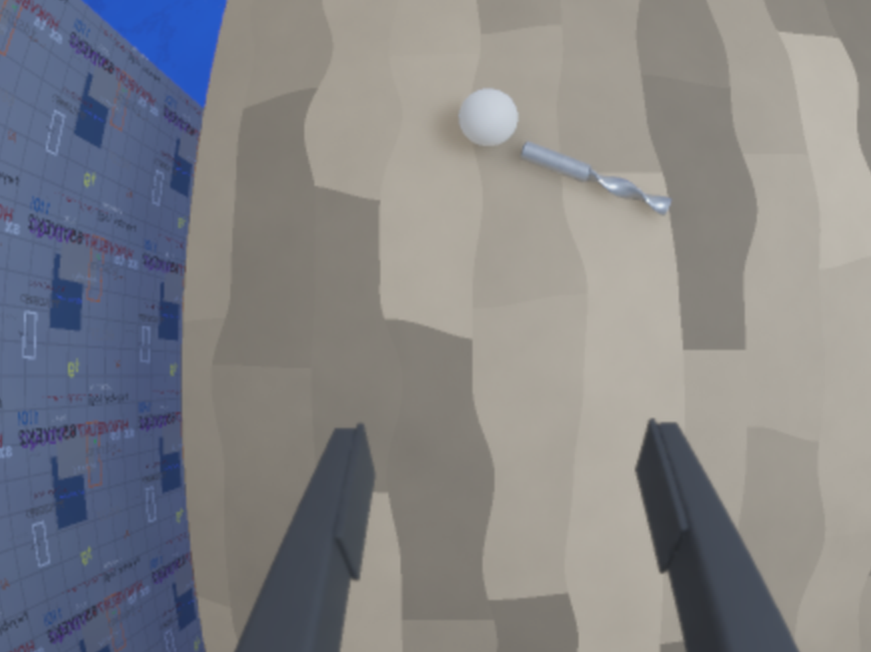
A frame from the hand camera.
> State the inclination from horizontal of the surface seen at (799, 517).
0°
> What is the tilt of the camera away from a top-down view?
8°
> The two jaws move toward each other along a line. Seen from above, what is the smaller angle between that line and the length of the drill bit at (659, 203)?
23°
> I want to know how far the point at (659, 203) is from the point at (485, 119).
108 millimetres
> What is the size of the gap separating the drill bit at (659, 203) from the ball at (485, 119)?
9 millimetres
